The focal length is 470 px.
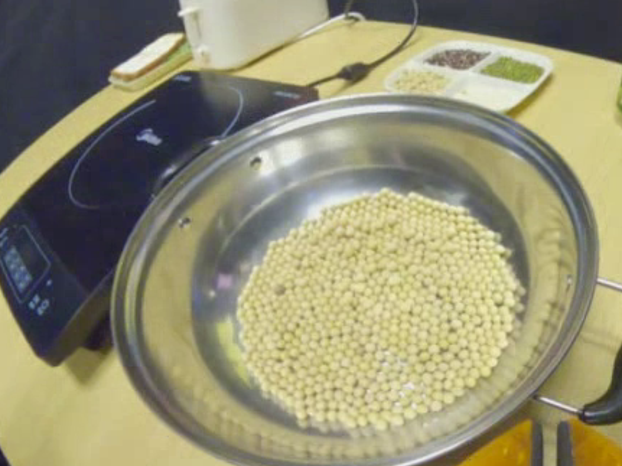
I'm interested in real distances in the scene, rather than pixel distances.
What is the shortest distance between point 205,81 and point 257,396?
1.359 feet

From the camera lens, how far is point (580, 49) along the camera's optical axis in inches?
22.09

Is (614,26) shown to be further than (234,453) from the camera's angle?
Yes

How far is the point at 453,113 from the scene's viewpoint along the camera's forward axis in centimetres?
28.0

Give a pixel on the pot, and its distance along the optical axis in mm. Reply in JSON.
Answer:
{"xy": [192, 297], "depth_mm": 296}

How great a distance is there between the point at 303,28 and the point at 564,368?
702mm

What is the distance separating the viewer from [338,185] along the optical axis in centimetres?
33.4

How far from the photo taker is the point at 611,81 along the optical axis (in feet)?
1.420

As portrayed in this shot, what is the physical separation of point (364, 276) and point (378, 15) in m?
0.689

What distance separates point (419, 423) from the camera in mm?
203

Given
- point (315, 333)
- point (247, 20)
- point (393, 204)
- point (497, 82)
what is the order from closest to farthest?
1. point (315, 333)
2. point (393, 204)
3. point (497, 82)
4. point (247, 20)

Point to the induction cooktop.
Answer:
(106, 182)

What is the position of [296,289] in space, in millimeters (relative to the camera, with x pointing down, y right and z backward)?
(40, -10, -301)

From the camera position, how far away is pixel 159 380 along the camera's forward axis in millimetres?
222

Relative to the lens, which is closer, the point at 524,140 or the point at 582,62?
the point at 524,140

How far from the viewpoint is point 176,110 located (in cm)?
48.2

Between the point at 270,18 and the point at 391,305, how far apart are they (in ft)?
1.882

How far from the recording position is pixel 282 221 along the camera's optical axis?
33.6 centimetres

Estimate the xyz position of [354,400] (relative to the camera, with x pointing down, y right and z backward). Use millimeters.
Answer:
(98, 17, -230)
